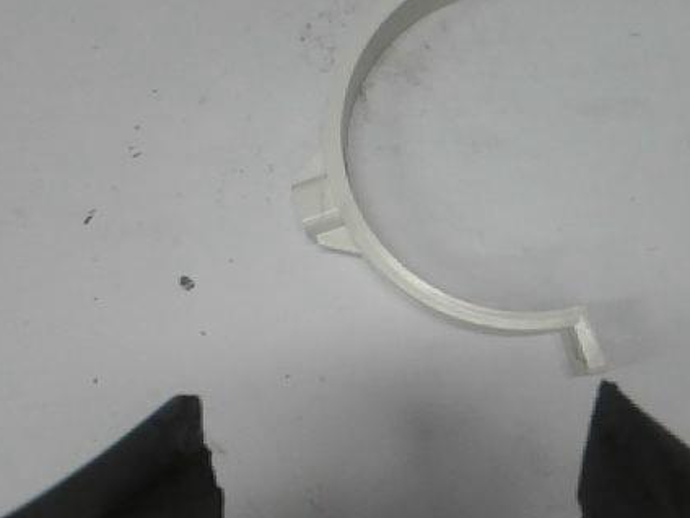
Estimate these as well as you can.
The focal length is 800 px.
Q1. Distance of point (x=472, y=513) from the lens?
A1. 24.1 cm, roughly.

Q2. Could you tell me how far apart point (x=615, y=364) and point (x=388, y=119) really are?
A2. Roughly 10.8 cm.

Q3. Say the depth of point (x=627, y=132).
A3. Approximately 25.9 cm.

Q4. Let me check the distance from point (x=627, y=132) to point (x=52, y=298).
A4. Roughly 19.3 cm in a straight line.

